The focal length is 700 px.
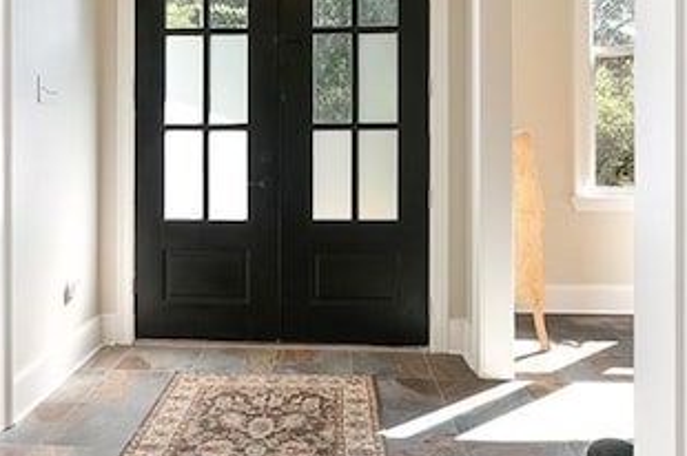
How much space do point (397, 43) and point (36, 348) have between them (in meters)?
2.27

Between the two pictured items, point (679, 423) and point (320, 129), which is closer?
point (679, 423)

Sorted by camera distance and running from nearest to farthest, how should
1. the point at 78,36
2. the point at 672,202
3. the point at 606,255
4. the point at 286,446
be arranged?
the point at 672,202 → the point at 286,446 → the point at 78,36 → the point at 606,255

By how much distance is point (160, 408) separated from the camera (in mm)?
2865

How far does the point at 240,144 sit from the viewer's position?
3716mm

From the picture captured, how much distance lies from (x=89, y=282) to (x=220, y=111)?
3.66 feet

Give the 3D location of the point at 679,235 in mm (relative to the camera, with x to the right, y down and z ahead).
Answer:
(384, 4, 843)

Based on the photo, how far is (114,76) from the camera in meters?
3.65

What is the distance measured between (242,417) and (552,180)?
262 centimetres

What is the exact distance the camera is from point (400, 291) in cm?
379

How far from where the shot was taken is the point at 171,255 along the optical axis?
3.79m

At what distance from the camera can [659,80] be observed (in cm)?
86

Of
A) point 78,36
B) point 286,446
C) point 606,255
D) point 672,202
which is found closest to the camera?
point 672,202

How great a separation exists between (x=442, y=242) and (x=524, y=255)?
18.7 inches

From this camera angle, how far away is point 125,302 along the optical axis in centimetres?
378

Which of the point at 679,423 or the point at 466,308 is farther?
the point at 466,308

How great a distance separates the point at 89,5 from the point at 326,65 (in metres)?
1.27

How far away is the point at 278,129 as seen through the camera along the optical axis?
368cm

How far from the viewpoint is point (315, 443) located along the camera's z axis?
8.39 ft

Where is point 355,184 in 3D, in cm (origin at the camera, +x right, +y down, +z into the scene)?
(6, -24, 374)

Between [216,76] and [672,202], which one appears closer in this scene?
[672,202]

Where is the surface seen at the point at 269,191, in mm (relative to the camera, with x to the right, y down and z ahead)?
(-405, -206, 3727)

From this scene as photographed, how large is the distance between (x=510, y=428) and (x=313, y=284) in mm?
1375
